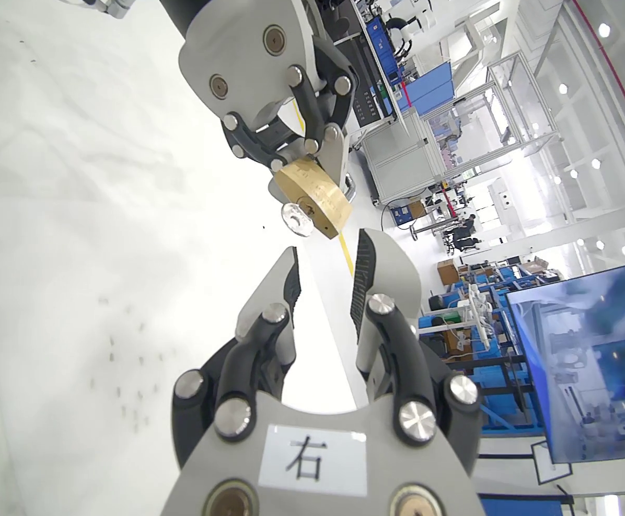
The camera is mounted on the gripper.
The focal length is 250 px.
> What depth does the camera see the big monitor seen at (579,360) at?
1483 mm or so.
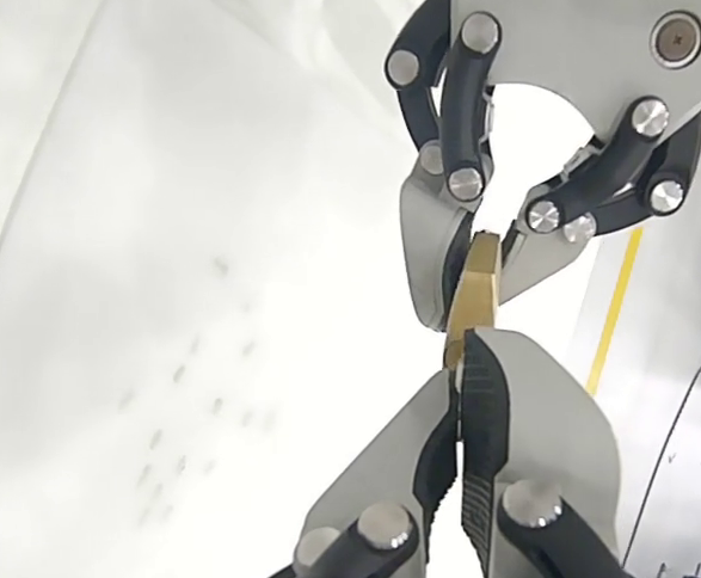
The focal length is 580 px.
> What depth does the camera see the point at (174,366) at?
252 mm or so.
